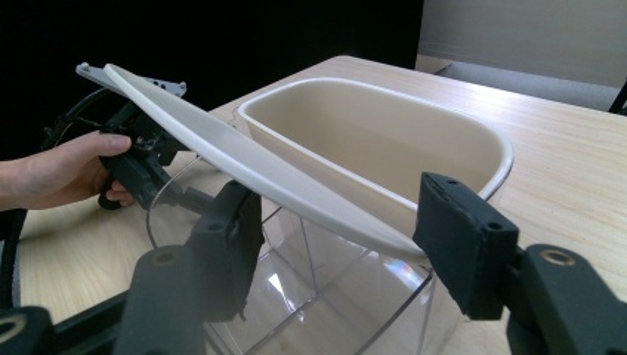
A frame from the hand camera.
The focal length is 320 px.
Depth-wise, pixel 482,48 or pixel 580,92: which comes first? Checking pixel 482,48 against pixel 580,92, the one with less depth is pixel 580,92.
How much distance separates the camera from pixel 337,139? Seen from the camera, pixel 337,139 lies at a depth of 25 cm.
How far does the camera sit from pixel 581,193? From the lens, pixel 581,193 is about 30 cm away.
What's the length of the vector from pixel 482,48 to pixel 531,79? In the real scene, pixel 482,48 and pixel 531,79 are separated by 29 cm, point to point.
What is the true 3D distance from pixel 296,292 to pixel 337,139? distance from pixel 296,292 to pixel 337,139 is roughly 13 cm
